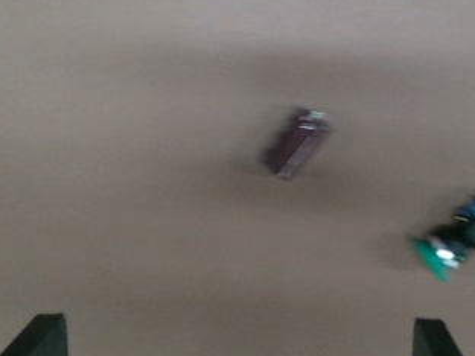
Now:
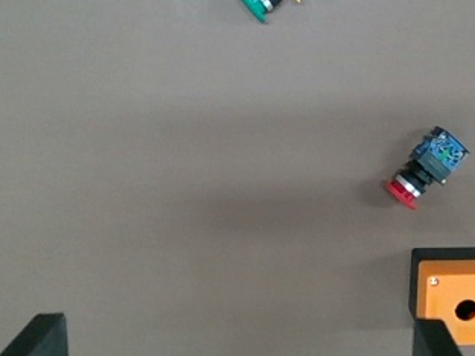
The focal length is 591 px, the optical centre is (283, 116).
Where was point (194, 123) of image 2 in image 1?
out of view
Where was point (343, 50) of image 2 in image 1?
out of view
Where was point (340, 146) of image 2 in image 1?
out of view
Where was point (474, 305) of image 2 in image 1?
out of view
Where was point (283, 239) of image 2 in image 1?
out of view
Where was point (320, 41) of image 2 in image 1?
out of view
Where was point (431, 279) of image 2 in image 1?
out of view
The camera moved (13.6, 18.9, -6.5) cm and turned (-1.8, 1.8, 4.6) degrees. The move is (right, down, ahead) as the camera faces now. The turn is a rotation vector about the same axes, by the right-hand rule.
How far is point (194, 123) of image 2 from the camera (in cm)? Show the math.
Same point in image 1: out of view, so can't triangulate
Estimated depth ≈ 56.5 cm
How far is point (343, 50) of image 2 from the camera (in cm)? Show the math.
Same point in image 1: out of view, so can't triangulate
Estimated depth ≈ 55.5 cm
